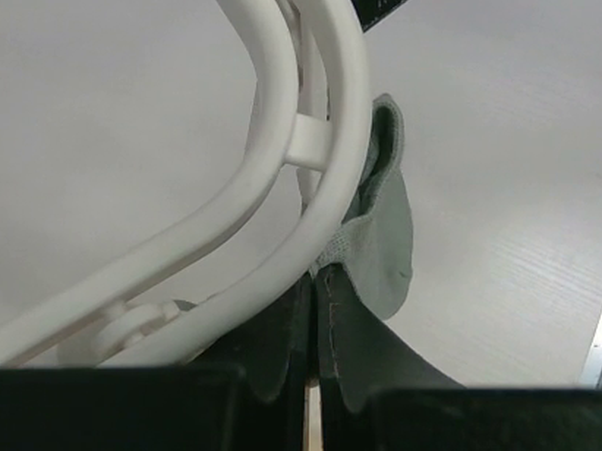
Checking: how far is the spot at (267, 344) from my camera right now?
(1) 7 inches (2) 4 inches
2
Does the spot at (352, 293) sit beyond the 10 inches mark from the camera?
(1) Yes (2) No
2
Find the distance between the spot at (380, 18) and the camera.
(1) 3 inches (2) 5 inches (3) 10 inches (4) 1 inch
2
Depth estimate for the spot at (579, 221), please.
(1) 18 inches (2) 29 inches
1
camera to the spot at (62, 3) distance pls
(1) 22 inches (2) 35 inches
1
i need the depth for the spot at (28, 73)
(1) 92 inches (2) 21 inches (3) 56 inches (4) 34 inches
2
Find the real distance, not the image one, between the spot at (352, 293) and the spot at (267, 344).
1 inch
